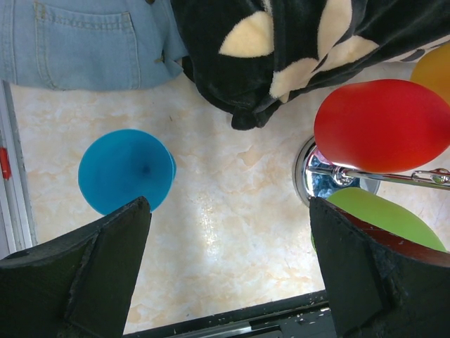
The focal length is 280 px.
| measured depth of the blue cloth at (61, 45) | 13.5 inches |
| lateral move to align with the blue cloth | left 8.4 inches |
